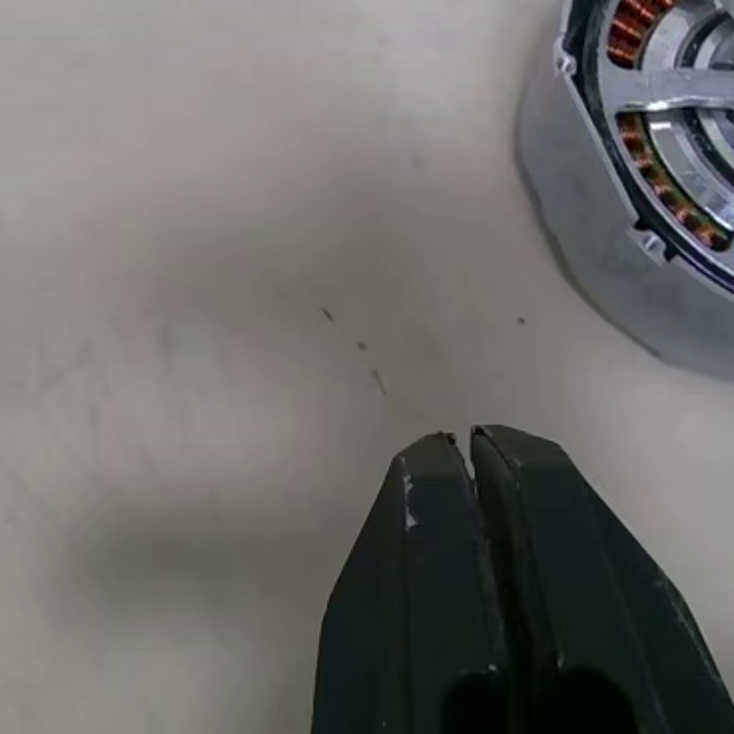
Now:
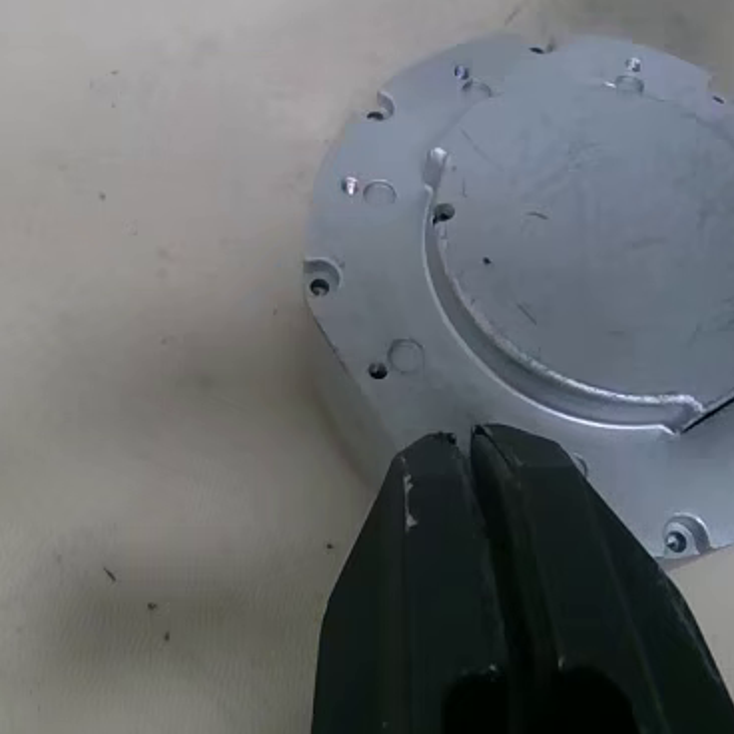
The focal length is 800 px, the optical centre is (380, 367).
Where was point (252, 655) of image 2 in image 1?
hidden
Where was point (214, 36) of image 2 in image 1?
out of view
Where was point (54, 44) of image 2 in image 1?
out of view
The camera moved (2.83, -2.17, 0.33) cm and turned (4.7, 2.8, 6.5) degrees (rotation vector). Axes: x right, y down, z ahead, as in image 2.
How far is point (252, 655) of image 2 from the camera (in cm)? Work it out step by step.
Match in image 1: hidden, so can't triangulate
Depth ≈ 11.4 cm
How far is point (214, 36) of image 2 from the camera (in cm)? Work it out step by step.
Match in image 1: out of view, so can't triangulate
Depth ≈ 15.6 cm
